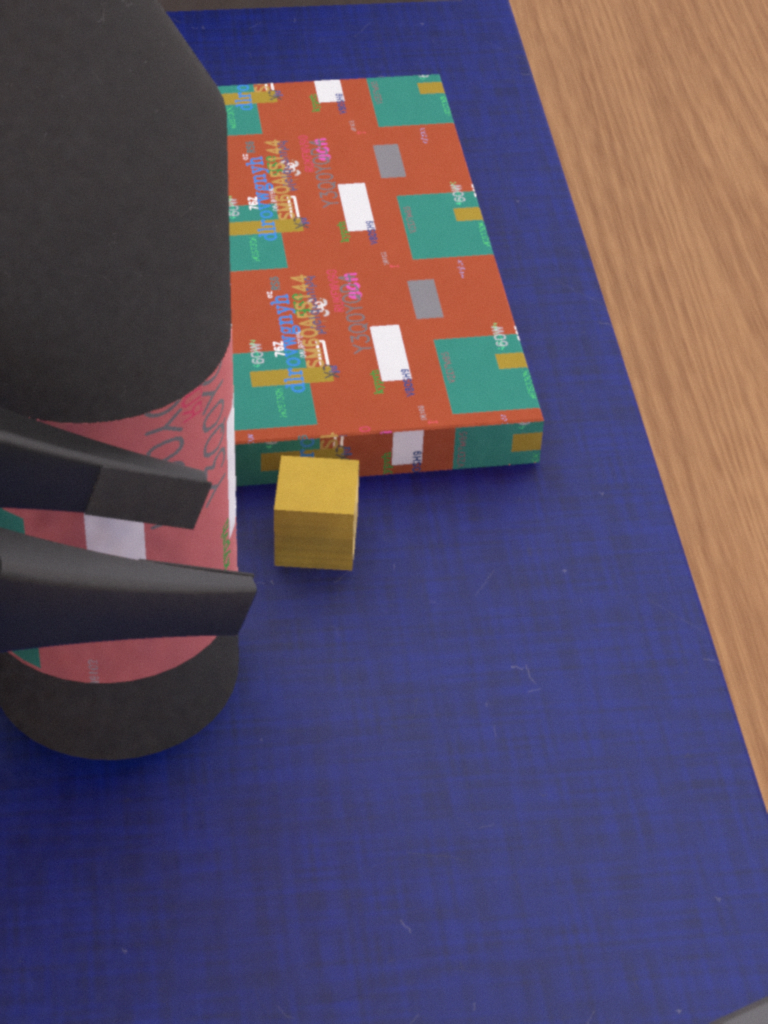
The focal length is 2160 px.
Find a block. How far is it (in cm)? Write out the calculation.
Location: (316, 513)
Edges: (312, 567), (319, 458)
Size in the image = √((319 − 312)² + (567 − 458)²) = 109 px
Physical size ≈ 4.1 cm
Depth = focal length × physical size / size in the image = 2160 × 4.1 / 109 = 81.2 cm
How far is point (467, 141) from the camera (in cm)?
101.8
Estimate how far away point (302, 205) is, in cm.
93.7
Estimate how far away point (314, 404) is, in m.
0.844
